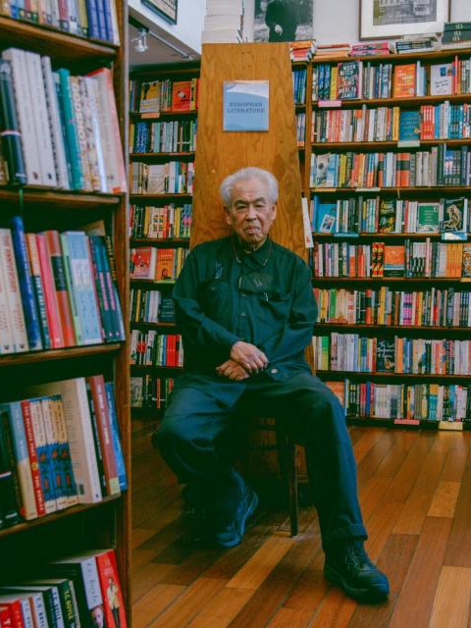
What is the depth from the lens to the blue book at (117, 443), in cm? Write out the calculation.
Edges: (108, 382), (124, 491)
True size across the line of sight: about 27.0 cm
Apparent size = sqrt((124 - 108)^2 + (491 - 382)^2) = 110 px
Focal length: about 690 px
Depth = focal length * true size / apparent size = 690 * 27.0 / 110 = 169.4 cm
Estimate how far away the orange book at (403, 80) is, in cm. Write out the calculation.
Edges: (404, 64), (404, 98)
True size across the line of sight: about 22.0 cm
Apparent size = 98 - 64 = 34 px
Depth = focal length * true size / apparent size = 690 * 22.0 / 34 = 446.5 cm
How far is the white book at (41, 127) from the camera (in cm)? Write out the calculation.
Edges: (31, 52), (51, 186)
True size across the line of sight: about 29.7 cm
Apparent size = sqrt((51 - 31)^2 + (186 - 52)^2) = 135 px
Depth = focal length * true size / apparent size = 690 * 29.7 / 135 = 151.8 cm
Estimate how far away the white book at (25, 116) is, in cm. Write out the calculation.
Edges: (16, 48), (43, 185)
True size across the line of sight: about 29.9 cm
Apparent size = sqrt((43 - 16)^2 + (185 - 48)^2) = 140 px
Depth = focal length * true size / apparent size = 690 * 29.9 / 140 = 147.4 cm
